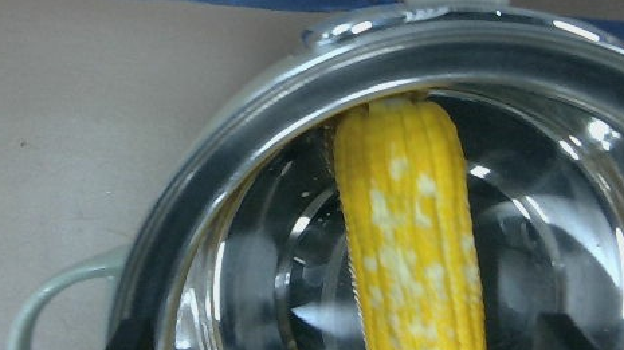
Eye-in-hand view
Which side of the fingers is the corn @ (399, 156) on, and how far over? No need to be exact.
right: 3 centimetres
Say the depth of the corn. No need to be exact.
approximately 23 centimetres
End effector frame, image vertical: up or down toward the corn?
up
